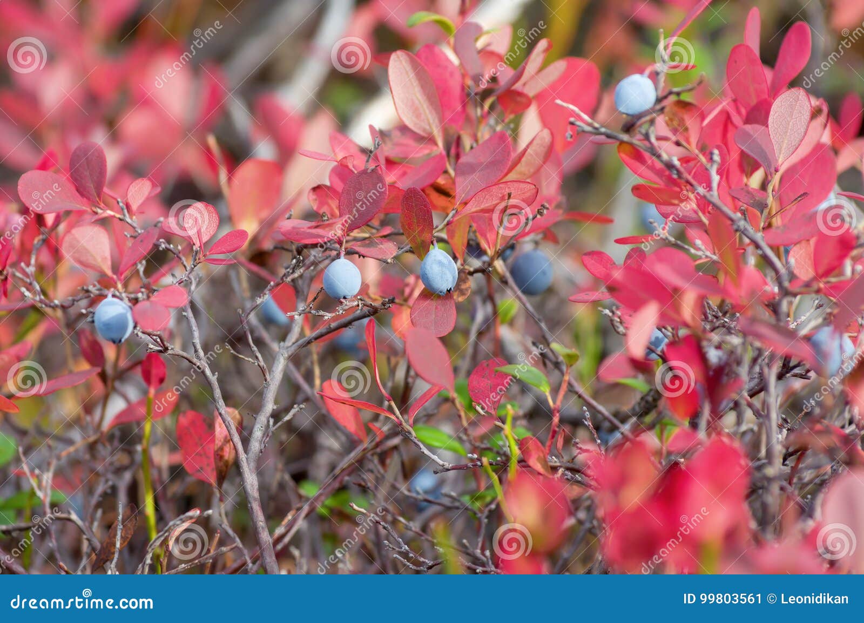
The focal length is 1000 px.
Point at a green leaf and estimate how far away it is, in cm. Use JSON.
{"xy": [438, 439], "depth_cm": 24.5}
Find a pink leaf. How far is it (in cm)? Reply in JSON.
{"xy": [414, 95], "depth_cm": 22.5}
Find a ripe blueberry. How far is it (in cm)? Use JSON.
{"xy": [831, 350], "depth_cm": 17.6}
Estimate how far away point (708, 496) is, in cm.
16.3
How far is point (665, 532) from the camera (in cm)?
16.7
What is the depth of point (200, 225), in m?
0.205
